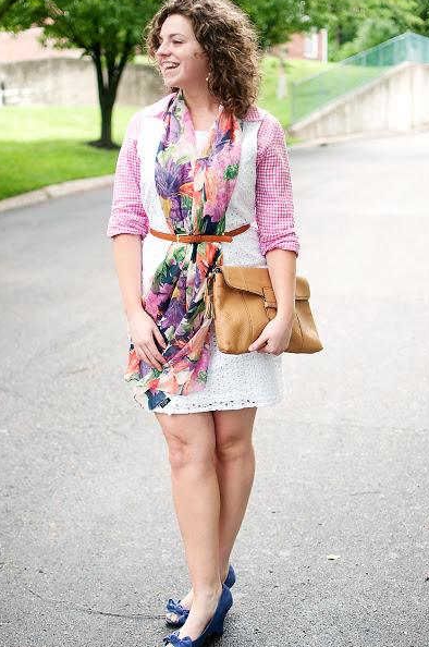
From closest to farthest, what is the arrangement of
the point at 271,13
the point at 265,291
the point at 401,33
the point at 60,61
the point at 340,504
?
the point at 265,291
the point at 340,504
the point at 271,13
the point at 60,61
the point at 401,33

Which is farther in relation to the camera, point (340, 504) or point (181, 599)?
point (340, 504)

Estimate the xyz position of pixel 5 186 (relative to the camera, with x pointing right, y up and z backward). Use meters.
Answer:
(-3.67, 2.41, -14.52)

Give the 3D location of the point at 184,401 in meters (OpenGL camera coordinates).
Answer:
(-0.09, -0.24, -2.59)

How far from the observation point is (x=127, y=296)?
264cm

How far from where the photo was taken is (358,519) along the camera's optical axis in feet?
11.6

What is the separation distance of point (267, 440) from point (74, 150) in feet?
54.6

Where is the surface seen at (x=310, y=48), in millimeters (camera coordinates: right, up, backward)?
(5892, 16812, -50484)

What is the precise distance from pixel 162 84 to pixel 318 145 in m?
23.7

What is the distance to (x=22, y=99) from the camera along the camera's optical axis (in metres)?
35.6

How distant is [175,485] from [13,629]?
0.76 meters

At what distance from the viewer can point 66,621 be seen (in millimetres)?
2846

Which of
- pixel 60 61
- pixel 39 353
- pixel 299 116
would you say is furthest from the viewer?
pixel 60 61

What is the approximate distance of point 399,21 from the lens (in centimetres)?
4232

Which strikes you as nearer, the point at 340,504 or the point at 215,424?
the point at 215,424

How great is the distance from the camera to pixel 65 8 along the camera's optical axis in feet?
62.7

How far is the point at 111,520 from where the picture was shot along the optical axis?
3576 mm

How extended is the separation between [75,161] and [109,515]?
15.5 metres

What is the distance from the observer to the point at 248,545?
337 centimetres

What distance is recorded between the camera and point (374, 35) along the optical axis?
4309 cm

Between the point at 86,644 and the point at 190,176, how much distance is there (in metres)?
1.55

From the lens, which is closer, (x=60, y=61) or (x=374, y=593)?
(x=374, y=593)

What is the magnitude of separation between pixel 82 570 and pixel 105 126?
19.1 metres
